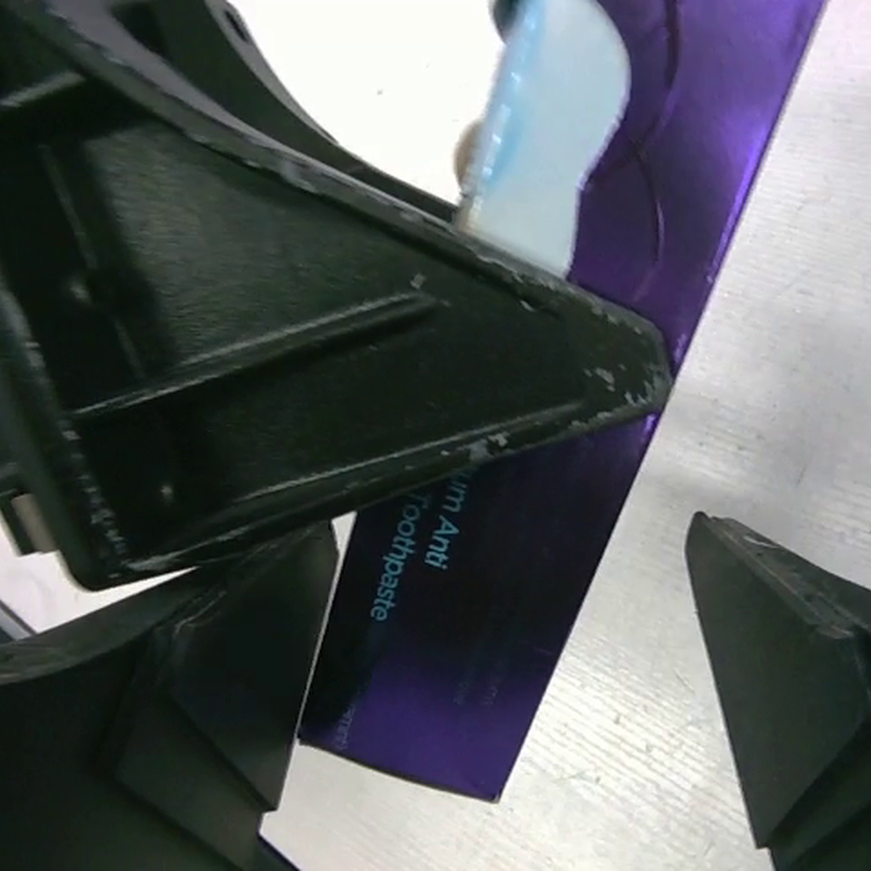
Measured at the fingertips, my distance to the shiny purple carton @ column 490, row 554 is 0.03 m.
